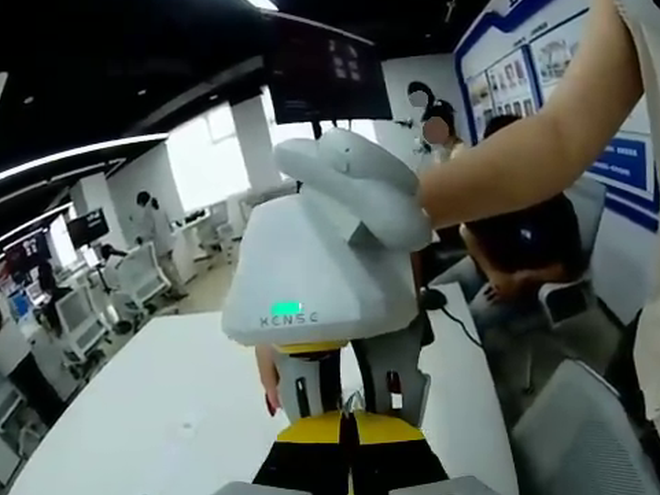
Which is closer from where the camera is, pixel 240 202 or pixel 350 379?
pixel 350 379

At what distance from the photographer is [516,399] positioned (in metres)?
0.975

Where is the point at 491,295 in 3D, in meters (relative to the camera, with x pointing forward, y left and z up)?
(0.994, -0.629, -0.177)

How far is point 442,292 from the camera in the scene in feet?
2.393

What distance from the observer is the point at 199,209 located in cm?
517.1

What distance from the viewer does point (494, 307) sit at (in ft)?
3.196

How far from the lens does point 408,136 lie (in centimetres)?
426.8

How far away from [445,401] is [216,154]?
542.6cm

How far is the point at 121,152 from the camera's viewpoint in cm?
471.0

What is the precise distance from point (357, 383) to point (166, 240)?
11.468ft

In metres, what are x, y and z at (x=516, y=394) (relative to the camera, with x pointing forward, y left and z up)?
(0.998, -0.851, -0.655)

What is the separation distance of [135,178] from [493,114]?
656.5cm

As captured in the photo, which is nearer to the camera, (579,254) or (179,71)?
(579,254)

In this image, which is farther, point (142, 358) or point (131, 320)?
point (131, 320)

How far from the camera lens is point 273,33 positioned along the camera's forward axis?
0.624 metres

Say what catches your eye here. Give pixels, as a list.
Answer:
- grey mesh chair (590,468)

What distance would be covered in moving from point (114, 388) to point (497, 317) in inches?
54.46

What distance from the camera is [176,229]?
13.456 feet
